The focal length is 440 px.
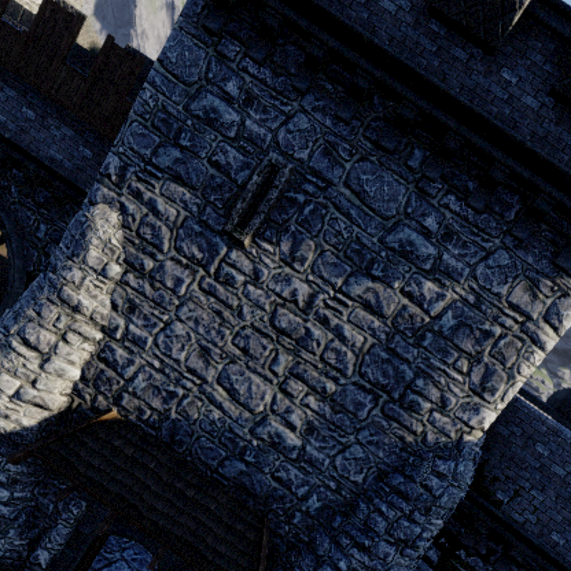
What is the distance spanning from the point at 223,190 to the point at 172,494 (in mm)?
6579

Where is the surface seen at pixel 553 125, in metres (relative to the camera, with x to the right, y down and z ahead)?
(4.66, -2.74, 7.51)

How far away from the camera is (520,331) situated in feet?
26.9

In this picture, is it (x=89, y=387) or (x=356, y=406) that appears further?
(x=89, y=387)

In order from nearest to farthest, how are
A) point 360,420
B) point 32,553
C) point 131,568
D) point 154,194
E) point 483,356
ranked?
point 483,356
point 360,420
point 154,194
point 32,553
point 131,568

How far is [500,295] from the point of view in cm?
826

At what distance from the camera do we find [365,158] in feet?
28.5

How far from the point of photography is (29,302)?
10.1m

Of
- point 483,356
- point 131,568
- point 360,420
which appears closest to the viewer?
point 483,356

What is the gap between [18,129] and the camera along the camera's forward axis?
43.9ft

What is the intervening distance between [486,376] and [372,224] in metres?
3.83

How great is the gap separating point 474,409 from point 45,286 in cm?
943

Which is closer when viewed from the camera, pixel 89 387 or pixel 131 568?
pixel 89 387

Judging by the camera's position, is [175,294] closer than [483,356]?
No

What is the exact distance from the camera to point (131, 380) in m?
10.0

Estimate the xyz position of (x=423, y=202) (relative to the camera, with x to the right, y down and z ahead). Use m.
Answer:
(2.70, -1.58, 8.50)

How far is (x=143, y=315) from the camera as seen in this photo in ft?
32.3

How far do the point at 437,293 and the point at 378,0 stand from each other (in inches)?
207

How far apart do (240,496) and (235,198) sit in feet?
21.4

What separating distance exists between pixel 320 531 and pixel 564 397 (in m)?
9.12

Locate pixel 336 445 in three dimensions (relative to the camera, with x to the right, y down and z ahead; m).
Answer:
(1.12, 3.47, 9.11)

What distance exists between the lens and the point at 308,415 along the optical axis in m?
9.20

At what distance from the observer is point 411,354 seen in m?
8.68
